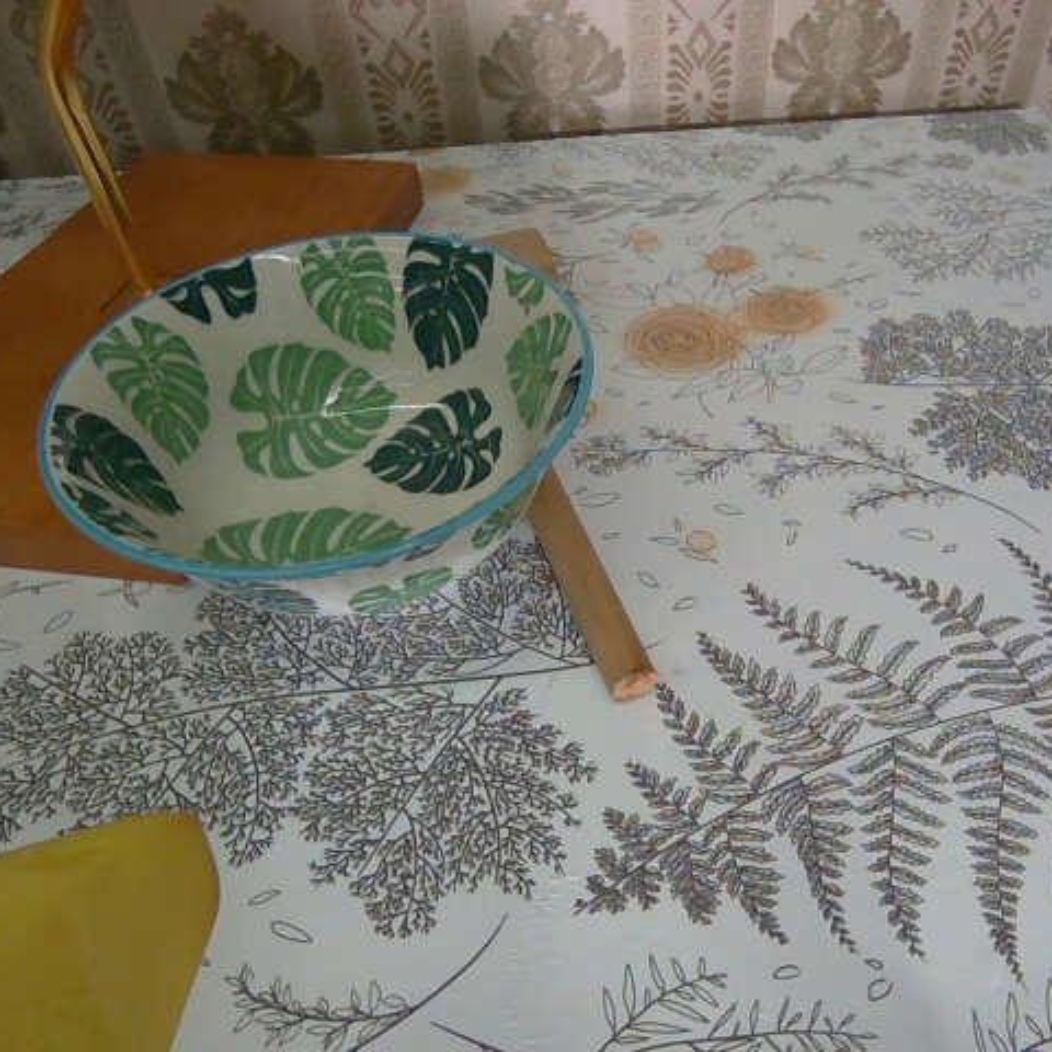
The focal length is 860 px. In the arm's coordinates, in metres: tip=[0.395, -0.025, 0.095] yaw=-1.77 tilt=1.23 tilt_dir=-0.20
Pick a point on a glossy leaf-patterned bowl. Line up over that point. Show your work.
Glossy leaf-patterned bowl: pixel (316, 417)
Spot straight below the gripper: (645, 1048)
Gap right in the picture ≈ -0.089 m
Gap up in the picture ≈ 0.153 m
Picture right, in the arm's axes = (cos(yaw), sin(yaw)) = (cos(-1.77), sin(-1.77)) = (-0.198, -0.980)
Picture up, in the arm's axes = (-sin(yaw), cos(yaw)) = (0.980, -0.198)
Move = gap right × picture right + gap up × picture up = -0.089 × (-0.198, -0.980) + 0.153 × (0.980, -0.198) = (0.168, 0.057) m
Target = tip + move = (0.395, -0.025) + (0.168, 0.057) = (0.563, 0.032) m
Length of the move = √(0.168² + 0.057²) = 0.177 m
Already lined up (within 0.02 m)? 0.177 ≥ 0.02, so no
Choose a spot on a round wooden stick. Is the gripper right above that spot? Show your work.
Round wooden stick: pixel (586, 592)
Spot straight below the gripper: (645, 1048)
Gap right in the picture ≈ -0.012 m
Gap up in the picture ≈ 0.095 m
Picture right, in the arm's axes = (cos(yaw), sin(yaw)) = (cos(-1.77), sin(-1.77)) = (-0.198, -0.980)
Picture up, in the arm's axes = (-sin(yaw), cos(yaw)) = (0.980, -0.198)
Move = gap right × picture right + gap up × picture up = -0.012 × (-0.198, -0.980) + 0.095 × (0.980, -0.198) = (0.095, -0.007) m
Target = tip + move = (0.395, -0.025) + (0.095, -0.007) = (0.490, -0.032) m
Length of the move = √(0.095² + (-0.007)²) = 0.095 m
Lined up (within 0.02 m)? 0.095 ≥ 0.02, so no
